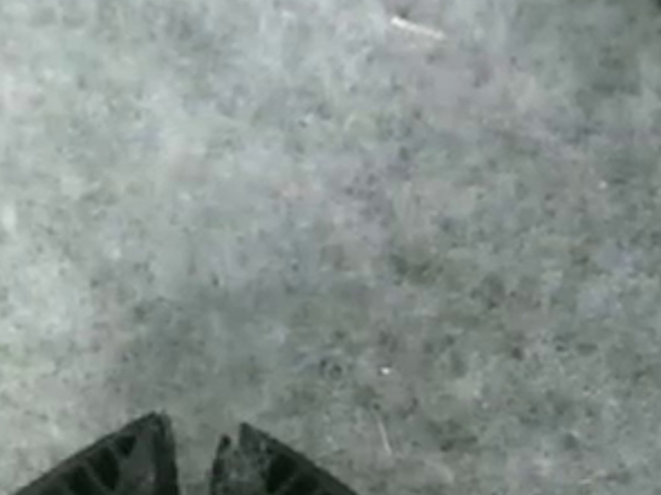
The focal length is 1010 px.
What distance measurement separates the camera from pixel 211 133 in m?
0.121

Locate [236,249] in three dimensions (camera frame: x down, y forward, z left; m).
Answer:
(0.000, 0.123, 0.011)

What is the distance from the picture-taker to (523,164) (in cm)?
13.0

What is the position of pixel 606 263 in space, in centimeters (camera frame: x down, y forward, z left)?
(0.2, 13.3, -3.5)

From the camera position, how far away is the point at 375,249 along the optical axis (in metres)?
0.127

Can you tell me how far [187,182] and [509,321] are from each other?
0.146 ft

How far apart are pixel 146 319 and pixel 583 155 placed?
0.058m

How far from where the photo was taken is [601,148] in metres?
0.131

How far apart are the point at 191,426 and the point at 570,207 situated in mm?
55

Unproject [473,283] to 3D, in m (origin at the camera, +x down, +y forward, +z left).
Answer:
(0.005, 0.130, -0.018)

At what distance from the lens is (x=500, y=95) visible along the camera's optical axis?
0.128m

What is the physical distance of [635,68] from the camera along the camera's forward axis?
131 millimetres

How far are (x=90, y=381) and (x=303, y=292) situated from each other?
1.12 inches

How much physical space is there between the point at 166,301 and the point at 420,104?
3.9 centimetres

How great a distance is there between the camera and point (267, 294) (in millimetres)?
125

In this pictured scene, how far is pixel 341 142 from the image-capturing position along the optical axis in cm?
12.5

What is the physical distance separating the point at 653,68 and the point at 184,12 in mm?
58

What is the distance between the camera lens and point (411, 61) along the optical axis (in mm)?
125
